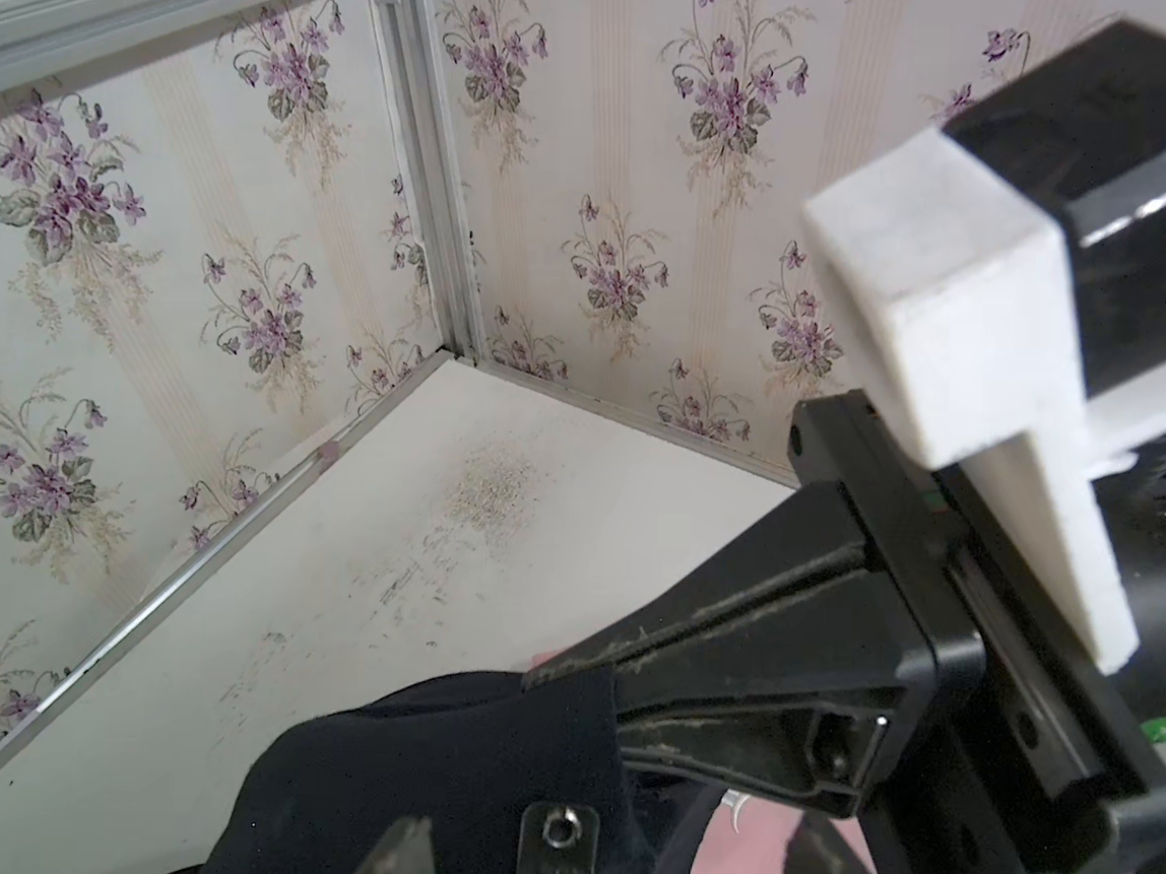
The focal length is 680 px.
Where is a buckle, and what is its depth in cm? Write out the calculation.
Position in the image: (558, 853)
Edge pixels: (518, 854), (596, 855)
Size in the image = sqrt((596 - 518)**2 + (855 - 854)**2) = 78 px
Actual size ~ 1.4 cm
Depth = focal length * actual size / size in the image = 680 * 1.4 / 78 = 12.2 cm
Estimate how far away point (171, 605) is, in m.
0.601
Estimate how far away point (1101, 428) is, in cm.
8.7
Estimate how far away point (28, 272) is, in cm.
46.9
